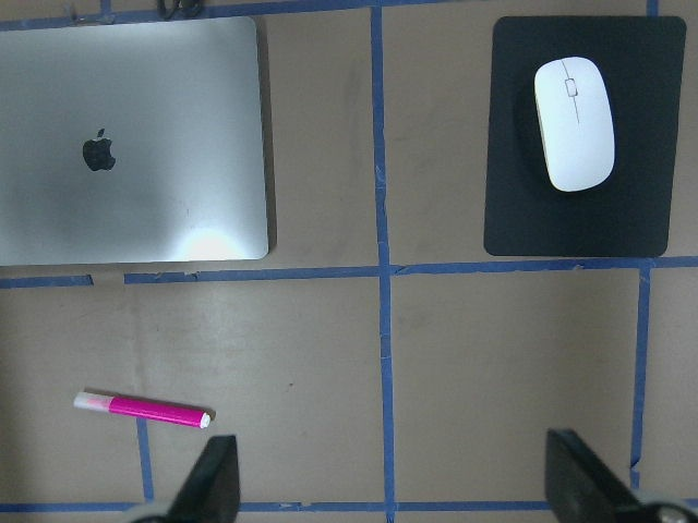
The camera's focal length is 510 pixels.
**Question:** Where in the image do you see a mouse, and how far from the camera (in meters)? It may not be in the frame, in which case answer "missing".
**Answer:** (574, 123), 0.425 metres

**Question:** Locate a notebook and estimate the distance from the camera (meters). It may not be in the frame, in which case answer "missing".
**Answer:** (131, 141), 0.464 metres

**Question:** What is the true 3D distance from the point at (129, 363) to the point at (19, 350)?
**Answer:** 0.114 metres

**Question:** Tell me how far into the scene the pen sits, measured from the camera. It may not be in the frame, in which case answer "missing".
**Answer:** 0.501 metres

